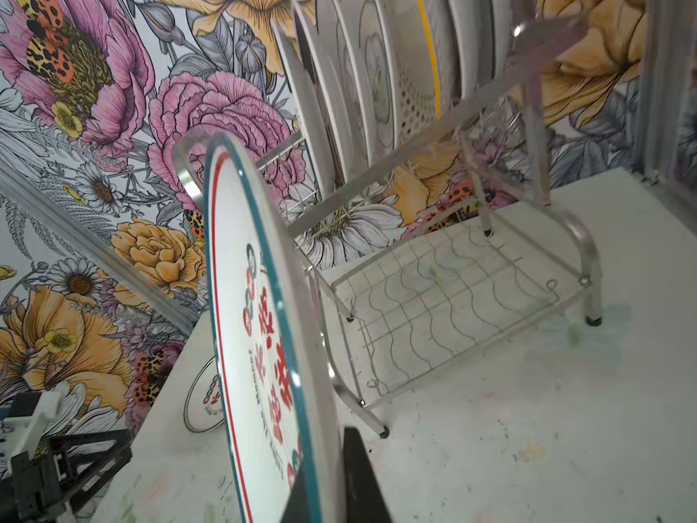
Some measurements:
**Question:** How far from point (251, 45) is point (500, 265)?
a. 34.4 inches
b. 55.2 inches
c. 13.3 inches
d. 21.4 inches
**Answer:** d

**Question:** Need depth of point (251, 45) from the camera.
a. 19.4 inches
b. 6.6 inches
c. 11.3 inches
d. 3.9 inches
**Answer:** a

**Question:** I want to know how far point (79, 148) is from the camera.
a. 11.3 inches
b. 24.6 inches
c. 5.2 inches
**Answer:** b

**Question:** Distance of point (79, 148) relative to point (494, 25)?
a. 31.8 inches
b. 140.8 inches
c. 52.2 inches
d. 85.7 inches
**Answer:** a

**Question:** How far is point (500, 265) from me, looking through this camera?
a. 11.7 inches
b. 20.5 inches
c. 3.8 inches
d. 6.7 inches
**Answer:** b

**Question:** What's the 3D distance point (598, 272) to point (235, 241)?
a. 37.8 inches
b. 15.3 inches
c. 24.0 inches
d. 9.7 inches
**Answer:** b

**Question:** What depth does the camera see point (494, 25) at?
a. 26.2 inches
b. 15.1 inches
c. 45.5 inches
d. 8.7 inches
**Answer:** d

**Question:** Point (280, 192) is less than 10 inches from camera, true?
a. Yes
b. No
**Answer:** b

